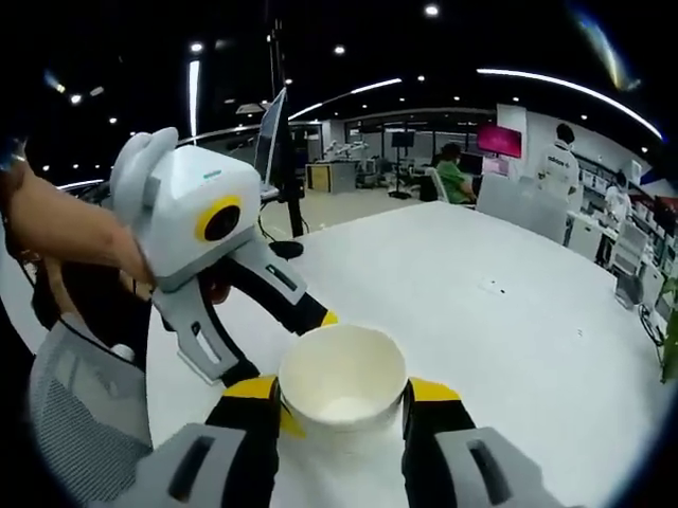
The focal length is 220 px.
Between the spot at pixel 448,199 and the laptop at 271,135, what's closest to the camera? the laptop at 271,135
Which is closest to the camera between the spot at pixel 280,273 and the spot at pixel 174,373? the spot at pixel 280,273
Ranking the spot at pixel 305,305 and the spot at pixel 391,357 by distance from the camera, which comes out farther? the spot at pixel 305,305
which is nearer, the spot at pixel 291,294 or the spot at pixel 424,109 the spot at pixel 291,294
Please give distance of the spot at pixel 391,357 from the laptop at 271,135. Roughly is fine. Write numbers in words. forty-nine centimetres
